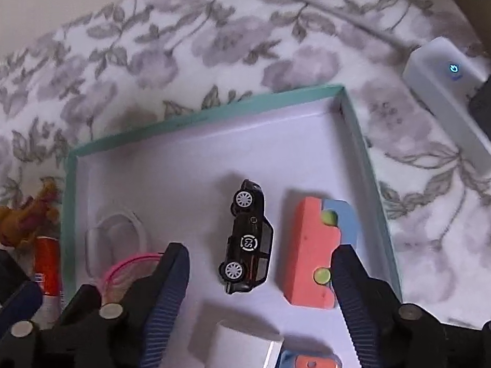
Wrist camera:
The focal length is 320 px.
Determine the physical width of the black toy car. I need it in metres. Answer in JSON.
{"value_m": 0.026}

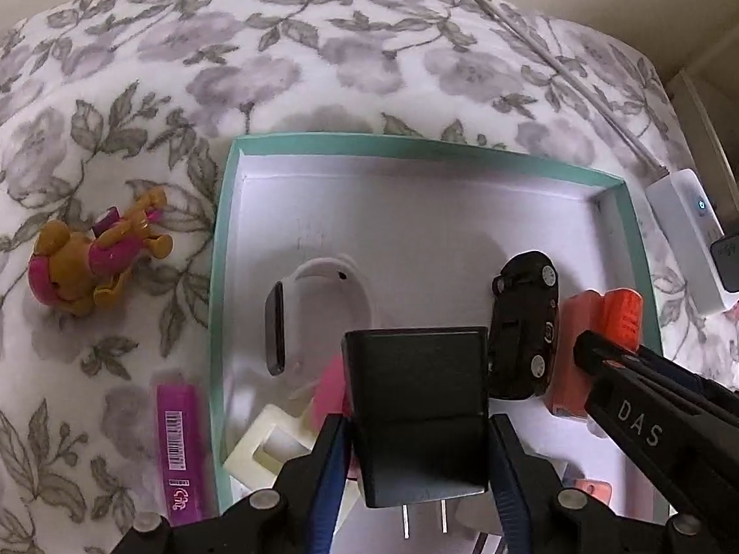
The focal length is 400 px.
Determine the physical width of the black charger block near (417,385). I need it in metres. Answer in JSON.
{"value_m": 0.039}

